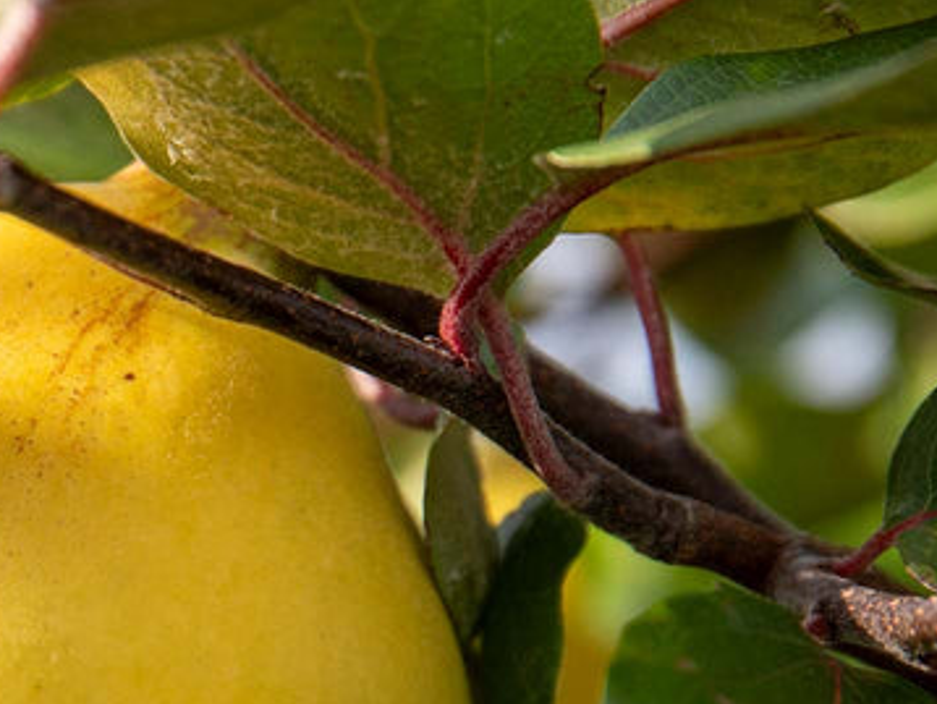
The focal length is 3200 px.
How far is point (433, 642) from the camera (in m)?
0.258
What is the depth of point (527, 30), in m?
0.232
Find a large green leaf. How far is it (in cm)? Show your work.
Location: (378, 108)
Edges: (147, 160), (598, 56)
Size in pixels = sqrt((598 - 147)^2 + (160 - 56)^2) = 463 px
True size ≈ 3.4 cm
Depth = focal length * true size / size in pixels = 3200 * 3.4 / 463 = 23.5 cm
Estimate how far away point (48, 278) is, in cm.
26.1
